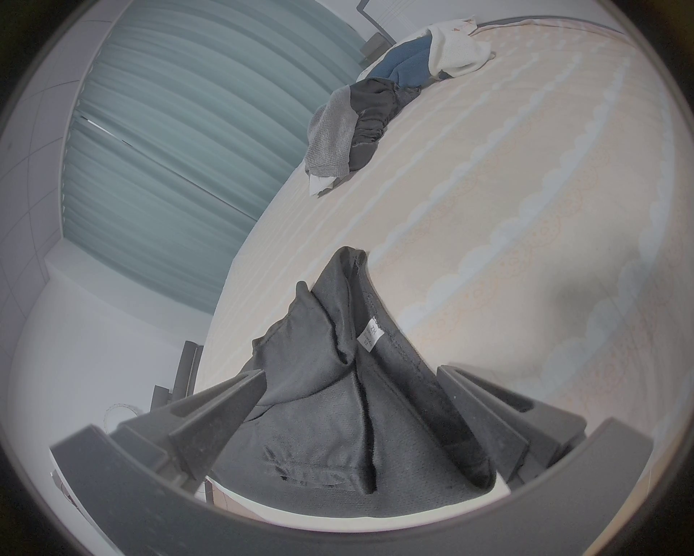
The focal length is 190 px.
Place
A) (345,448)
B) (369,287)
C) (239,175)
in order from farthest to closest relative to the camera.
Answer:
(239,175)
(369,287)
(345,448)

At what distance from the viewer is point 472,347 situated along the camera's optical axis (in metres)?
0.088

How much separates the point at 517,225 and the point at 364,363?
138mm

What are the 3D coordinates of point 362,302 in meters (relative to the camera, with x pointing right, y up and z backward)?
(0.014, -0.021, -0.161)

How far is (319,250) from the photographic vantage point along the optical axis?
0.272 m

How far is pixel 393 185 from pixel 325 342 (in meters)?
0.190

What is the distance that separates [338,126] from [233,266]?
1229mm

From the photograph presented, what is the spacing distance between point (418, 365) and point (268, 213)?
41.35 inches

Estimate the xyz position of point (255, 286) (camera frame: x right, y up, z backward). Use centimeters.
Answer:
(-24.4, -2.1, -47.0)

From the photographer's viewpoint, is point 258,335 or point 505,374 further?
point 258,335

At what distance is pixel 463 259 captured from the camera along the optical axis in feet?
0.372

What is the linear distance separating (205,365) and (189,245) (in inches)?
58.72

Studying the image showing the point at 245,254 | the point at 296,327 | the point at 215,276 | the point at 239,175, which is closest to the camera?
the point at 296,327

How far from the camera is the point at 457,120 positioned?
6.68 inches

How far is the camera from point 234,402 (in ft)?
0.202

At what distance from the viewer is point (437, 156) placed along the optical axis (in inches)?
6.76

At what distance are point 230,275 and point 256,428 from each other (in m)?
1.099

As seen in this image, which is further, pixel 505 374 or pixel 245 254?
pixel 245 254

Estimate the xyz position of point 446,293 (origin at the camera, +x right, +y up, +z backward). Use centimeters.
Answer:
(6.5, -1.0, -11.3)

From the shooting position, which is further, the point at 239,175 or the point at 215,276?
the point at 215,276

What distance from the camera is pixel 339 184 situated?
337 mm

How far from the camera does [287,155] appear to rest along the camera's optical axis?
4.149 feet

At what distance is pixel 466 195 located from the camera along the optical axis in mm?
130
